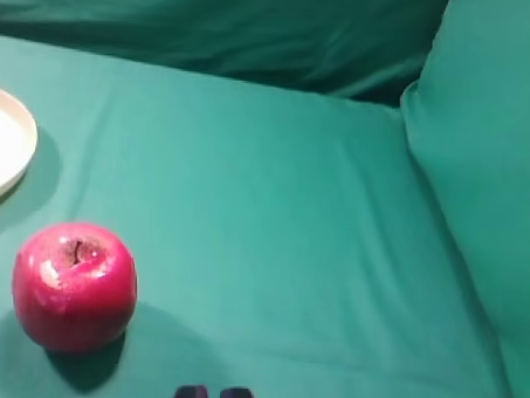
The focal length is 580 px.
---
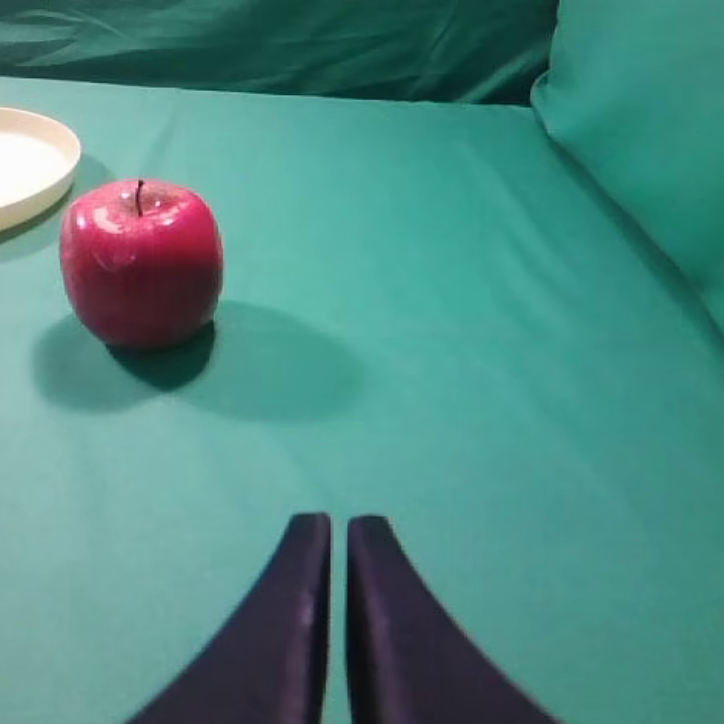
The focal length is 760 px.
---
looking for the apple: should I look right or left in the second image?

left

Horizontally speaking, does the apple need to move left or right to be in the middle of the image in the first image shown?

right

